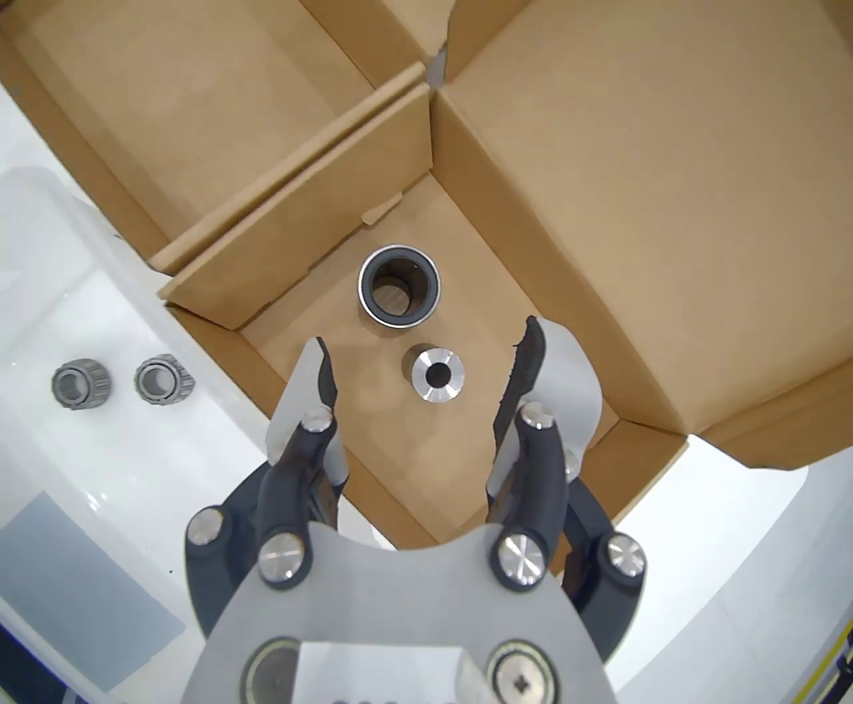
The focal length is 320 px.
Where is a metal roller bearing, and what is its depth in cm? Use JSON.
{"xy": [161, 380], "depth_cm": 23.3}
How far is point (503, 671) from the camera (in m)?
0.045
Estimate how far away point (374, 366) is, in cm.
26.1
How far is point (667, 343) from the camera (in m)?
0.205
